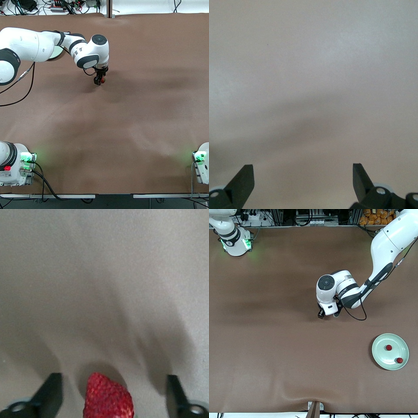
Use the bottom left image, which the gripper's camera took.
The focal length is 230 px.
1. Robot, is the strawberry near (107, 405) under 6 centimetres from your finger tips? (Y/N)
Y
